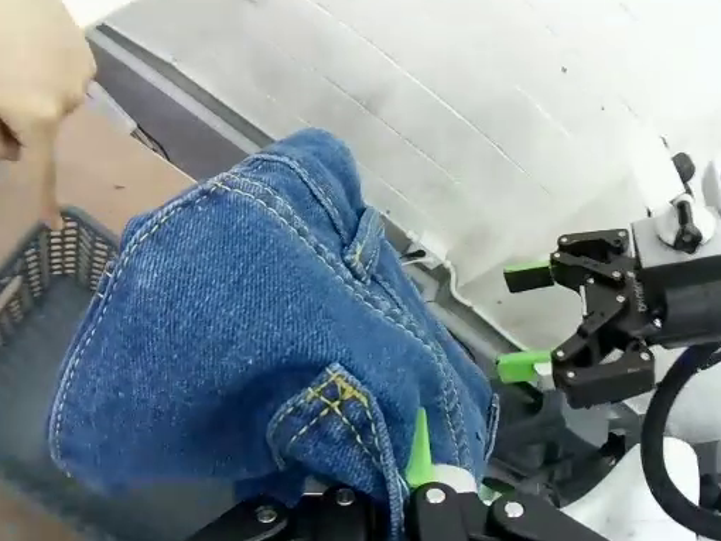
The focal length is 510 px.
(1) How much distance separates the camera from the dark blue jeans near (252, 359)? [centimetres] A rough figure will do. Just the number.
Solution: 10
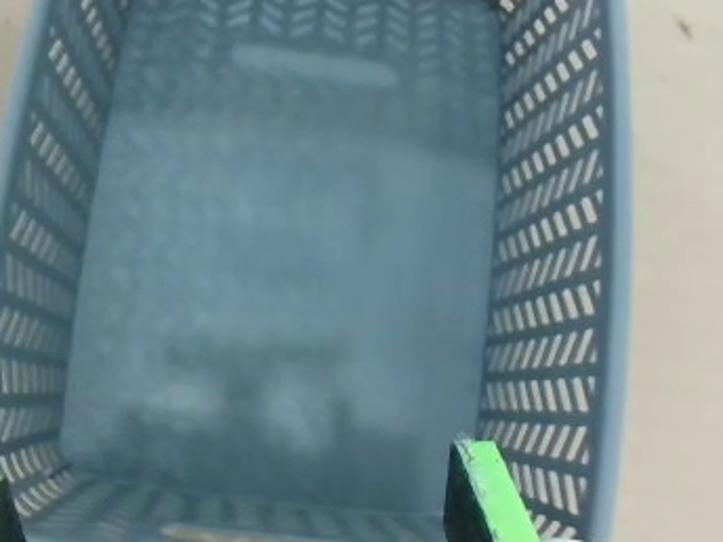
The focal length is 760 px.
(2) How much distance separates the camera from the point at (549, 36)? [centimetres] A rough figure will do. Just the number.
Solution: 34
